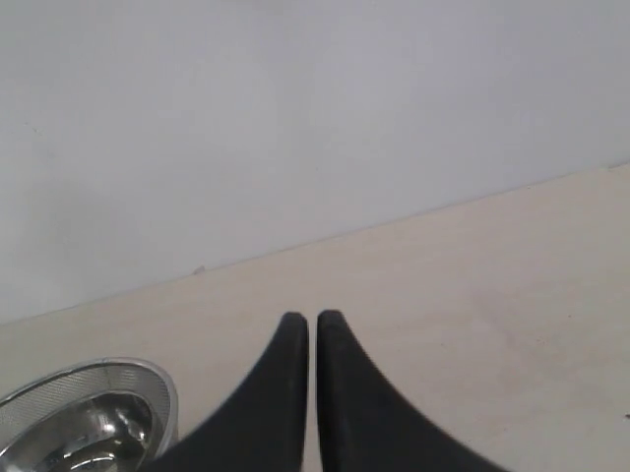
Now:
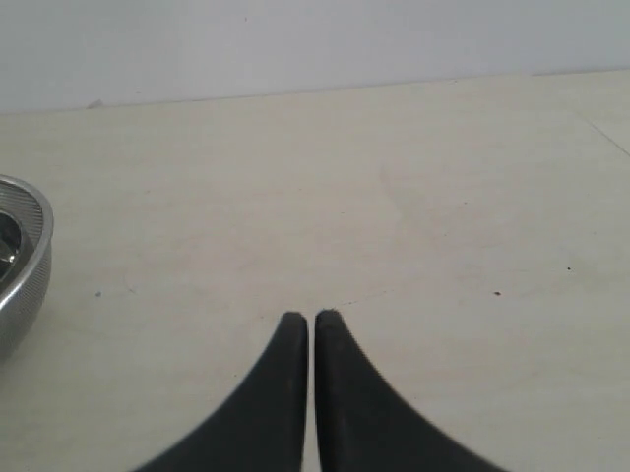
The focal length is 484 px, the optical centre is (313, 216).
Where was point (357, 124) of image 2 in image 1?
[438, 248]
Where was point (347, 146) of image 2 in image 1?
[432, 272]
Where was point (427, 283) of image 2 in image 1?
[547, 415]
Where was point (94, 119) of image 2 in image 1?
[199, 284]
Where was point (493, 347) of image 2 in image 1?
out of view
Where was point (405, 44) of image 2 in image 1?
[468, 165]
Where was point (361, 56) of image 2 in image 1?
[429, 183]
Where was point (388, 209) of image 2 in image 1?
[487, 335]
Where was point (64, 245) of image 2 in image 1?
[186, 414]
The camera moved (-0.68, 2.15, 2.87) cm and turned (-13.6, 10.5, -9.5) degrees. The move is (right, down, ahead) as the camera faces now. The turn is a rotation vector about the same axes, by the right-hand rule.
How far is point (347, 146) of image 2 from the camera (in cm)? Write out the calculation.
Same point in image 1: (432, 272)
Lens distortion: small
With the camera's turn undone = (432, 272) rotated by (13.6, -10.5, 9.5) degrees = (340, 168)
Parallax in y = 168 − 146 = 22 px
Pixels from centre = 168 − 216 = -48 px
Depth = (focal length × move down − pixels from centre × move ahead) / parallax = (484 × 2.15 − (-48) × 2.87) / 22 = (1040.6 − (-137.76)) / 22 = 1178.36 / 22 = 53.6 cm
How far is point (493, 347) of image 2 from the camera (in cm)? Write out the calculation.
Same point in image 1: out of view, so can't triangulate
Depth ≈ 30.7 cm
